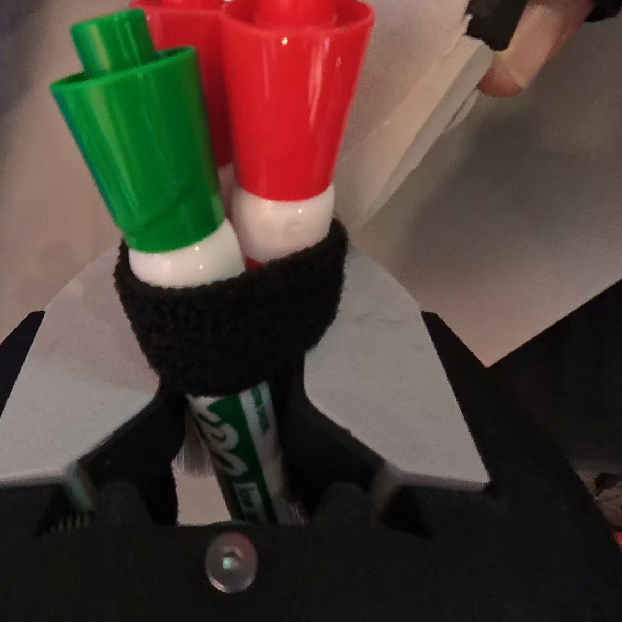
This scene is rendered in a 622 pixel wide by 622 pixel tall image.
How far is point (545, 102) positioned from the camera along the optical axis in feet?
0.651

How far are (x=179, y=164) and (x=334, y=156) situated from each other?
2.2 cm

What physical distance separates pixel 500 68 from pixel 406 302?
5.1 centimetres

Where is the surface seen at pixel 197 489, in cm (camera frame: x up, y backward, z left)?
(-14.9, -37.4, 10.1)

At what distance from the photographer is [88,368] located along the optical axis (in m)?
0.075

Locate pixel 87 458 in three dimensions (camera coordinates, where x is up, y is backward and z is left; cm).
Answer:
(-2.2, -6.3, 3.4)

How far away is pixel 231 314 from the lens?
0.201 ft

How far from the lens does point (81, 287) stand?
9.2 cm

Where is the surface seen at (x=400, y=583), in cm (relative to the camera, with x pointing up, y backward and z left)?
(-3.0, -5.5, -0.9)

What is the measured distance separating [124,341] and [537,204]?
21.6cm

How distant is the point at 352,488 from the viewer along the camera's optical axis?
67 mm

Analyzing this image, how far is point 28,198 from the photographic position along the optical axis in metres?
0.201

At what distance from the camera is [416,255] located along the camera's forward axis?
0.243 m

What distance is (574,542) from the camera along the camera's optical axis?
6.7cm

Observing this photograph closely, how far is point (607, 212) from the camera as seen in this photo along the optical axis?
0.236 m

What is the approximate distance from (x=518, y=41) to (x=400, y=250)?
0.157m
